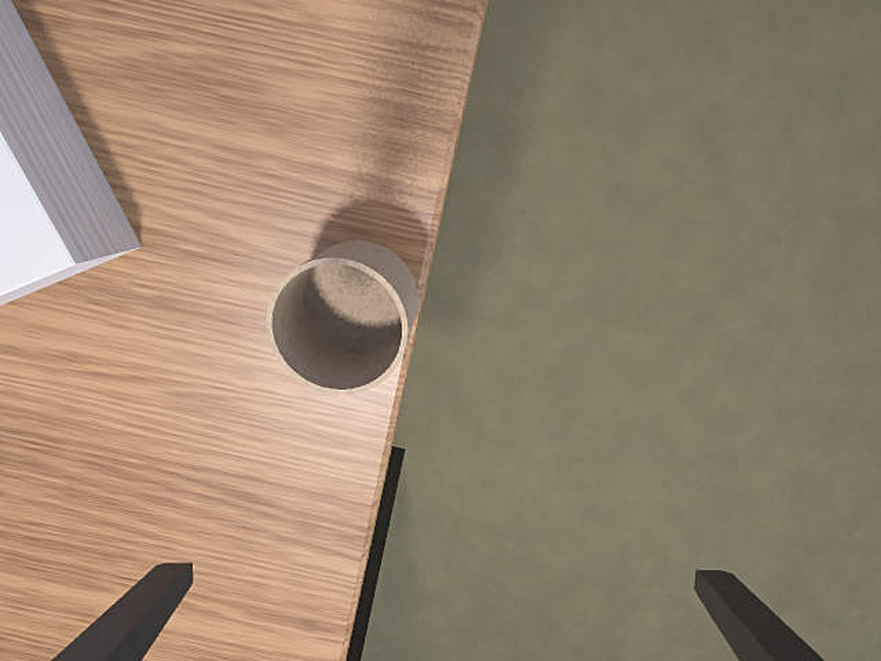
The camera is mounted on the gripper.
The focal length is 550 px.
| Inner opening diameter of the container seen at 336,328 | 3.3 cm |
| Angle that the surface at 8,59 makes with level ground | 90° |
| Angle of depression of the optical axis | 73° |
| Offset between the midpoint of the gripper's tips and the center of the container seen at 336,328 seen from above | 3.8 cm |
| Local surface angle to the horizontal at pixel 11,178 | 0° |
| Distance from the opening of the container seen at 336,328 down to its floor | 2.9 cm |
